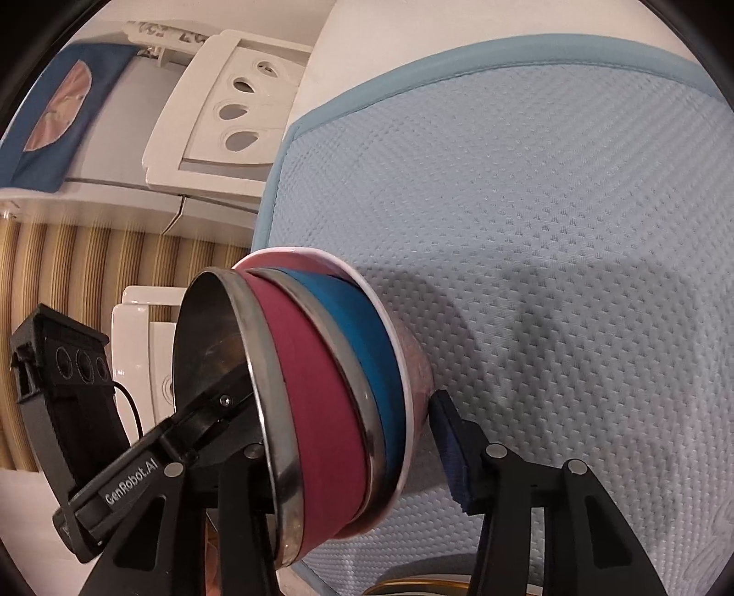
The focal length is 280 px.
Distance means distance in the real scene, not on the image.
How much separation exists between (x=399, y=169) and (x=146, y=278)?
4.309 ft

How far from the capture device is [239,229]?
91.0 centimetres

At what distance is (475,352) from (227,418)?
0.421 ft

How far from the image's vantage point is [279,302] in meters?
0.086

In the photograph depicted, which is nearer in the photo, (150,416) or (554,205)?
(554,205)

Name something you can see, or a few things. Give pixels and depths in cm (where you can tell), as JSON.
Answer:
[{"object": "red band", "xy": [312, 404]}, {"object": "blue band", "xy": [367, 358]}, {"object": "blue quilted mat", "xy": [550, 229], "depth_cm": 10.7}]

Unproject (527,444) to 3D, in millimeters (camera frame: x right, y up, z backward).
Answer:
(77, -60, -112)

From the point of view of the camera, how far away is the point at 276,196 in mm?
260

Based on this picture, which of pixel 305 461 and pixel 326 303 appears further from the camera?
pixel 326 303

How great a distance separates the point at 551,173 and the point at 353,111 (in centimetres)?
17.4

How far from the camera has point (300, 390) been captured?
0.075m

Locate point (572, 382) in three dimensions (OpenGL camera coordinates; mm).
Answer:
(95, -29, -105)

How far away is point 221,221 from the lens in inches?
31.17

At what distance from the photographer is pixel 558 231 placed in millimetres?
105

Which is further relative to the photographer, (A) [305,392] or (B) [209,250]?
(B) [209,250]

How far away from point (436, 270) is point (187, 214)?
84.5 cm

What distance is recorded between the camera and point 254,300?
0.266ft

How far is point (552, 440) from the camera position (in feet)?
0.344
